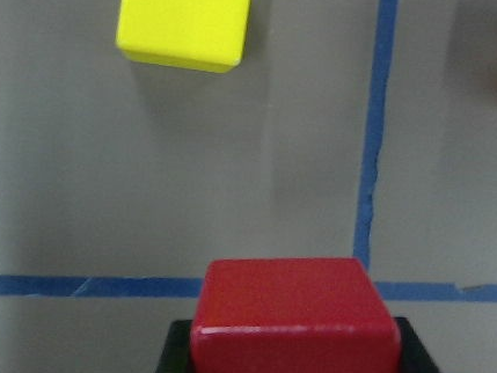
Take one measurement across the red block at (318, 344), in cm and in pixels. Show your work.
Real span ~ 5.1 cm
Opposite edges: (190, 344), (400, 344)
Span in the image = 400 - 190 = 210 px
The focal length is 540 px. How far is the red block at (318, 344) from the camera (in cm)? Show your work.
Distance from the camera = focal length * real span / span in the image = 540 * 5.1 / 210 = 13.1 cm
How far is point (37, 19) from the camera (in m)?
0.250
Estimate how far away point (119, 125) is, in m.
0.258
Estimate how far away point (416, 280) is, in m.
0.285
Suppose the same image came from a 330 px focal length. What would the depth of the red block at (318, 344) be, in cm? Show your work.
Distance from the camera = focal length * real span / span in the image = 330 * 5.1 / 210 = 8.0 cm
